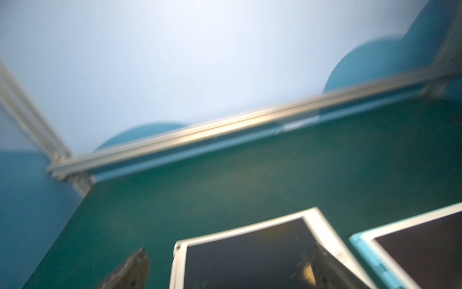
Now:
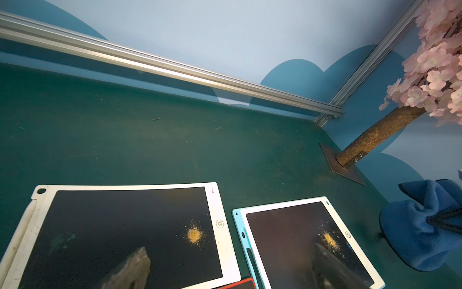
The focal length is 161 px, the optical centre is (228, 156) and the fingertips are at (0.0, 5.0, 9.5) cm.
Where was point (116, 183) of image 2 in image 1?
[223, 231]
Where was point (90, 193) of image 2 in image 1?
[208, 244]
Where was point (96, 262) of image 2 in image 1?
out of view
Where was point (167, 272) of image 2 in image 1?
out of view
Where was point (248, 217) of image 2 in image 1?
[380, 242]
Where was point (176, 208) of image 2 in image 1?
[282, 245]
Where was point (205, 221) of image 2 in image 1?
[316, 255]
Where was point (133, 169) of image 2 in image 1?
[232, 215]
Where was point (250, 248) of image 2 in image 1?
[404, 284]
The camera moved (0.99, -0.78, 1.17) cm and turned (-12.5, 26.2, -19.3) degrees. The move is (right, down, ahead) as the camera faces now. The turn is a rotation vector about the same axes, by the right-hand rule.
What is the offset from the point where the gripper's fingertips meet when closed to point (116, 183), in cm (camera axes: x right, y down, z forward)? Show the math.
Match in image 1: (223, 231)
Lens distortion: small, but non-square pixels can throw off triangulation
Depth by eye ~ 24.2 cm
Right of the camera ~ -16.8 cm
Down from the camera ~ 3.8 cm
Offset = (right, down, depth) - fingertips = (-16.8, 3.8, 24.2) - (0.0, 5.0, 9.5) = (-16.8, -1.2, 14.7) cm
Would the fingertips close on that exact spot? no
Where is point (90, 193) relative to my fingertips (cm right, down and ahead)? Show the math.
Match in image 1: (208, 244)
Lens distortion: small, but non-square pixels can throw off triangulation
Depth by eye ~ 22.1 cm
Right of the camera ~ -18.9 cm
Down from the camera ~ 4.7 cm
Offset = (right, down, depth) - fingertips = (-18.9, 4.7, 22.1) - (0.0, 5.0, 9.5) = (-18.9, -0.3, 12.6) cm
Would the fingertips close on that exact spot? no
